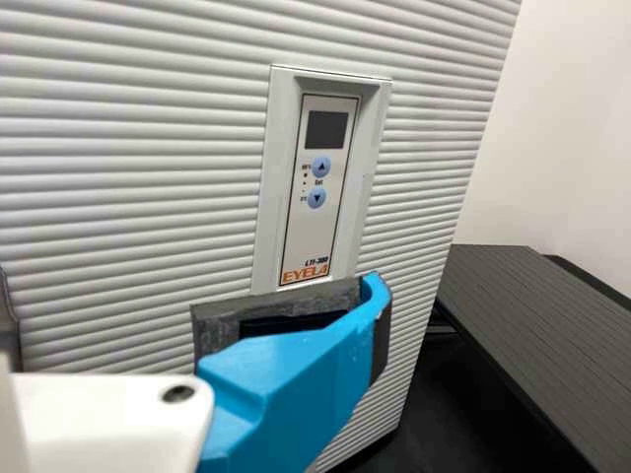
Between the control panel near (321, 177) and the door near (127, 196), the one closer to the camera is the door.
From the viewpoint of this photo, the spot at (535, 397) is 0.346 meters away.
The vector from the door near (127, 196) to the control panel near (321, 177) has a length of 0.105 meters.
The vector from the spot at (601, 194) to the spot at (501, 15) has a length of 0.715 meters.
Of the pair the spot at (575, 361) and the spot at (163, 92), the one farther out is the spot at (575, 361).
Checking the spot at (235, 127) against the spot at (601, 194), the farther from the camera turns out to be the spot at (601, 194).
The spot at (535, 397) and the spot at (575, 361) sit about 0.080 meters from each other.
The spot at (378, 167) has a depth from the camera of 0.273 meters.
